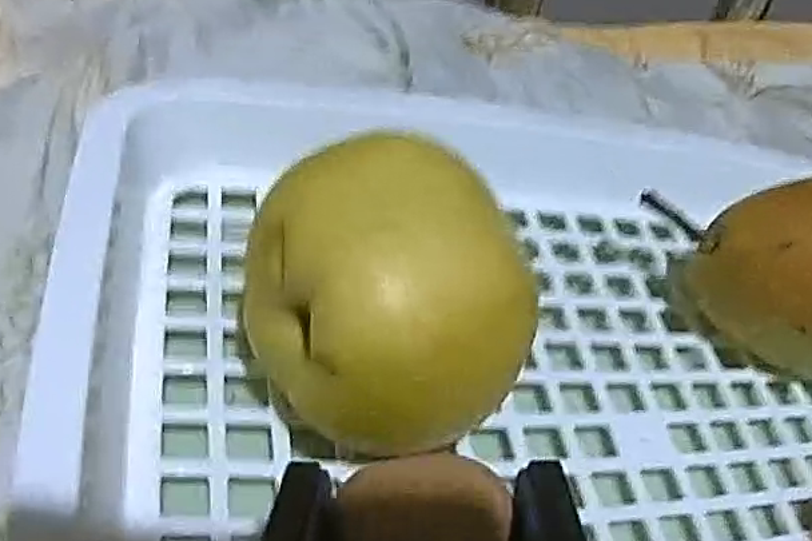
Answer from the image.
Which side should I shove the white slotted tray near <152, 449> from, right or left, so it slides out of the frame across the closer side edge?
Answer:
right
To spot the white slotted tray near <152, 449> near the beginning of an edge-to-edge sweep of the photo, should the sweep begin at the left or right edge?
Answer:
left
